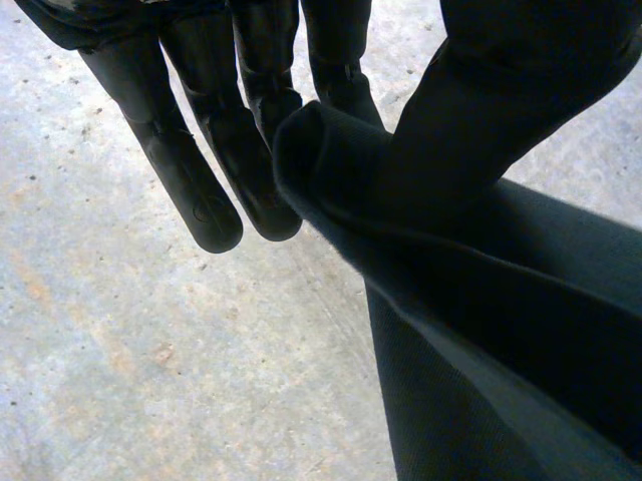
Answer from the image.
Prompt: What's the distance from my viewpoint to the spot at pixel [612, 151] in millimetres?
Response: About 776 millimetres

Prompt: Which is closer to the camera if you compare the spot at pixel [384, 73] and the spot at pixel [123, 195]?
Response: The spot at pixel [123, 195]

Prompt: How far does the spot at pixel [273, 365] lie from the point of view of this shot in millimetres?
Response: About 597 millimetres

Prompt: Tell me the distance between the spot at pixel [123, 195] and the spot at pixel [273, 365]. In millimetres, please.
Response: About 347 millimetres

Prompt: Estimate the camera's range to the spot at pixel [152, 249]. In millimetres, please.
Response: About 598 millimetres

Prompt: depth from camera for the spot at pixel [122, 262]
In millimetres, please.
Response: About 588 millimetres

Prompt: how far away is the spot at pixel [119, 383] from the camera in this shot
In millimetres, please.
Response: About 559 millimetres

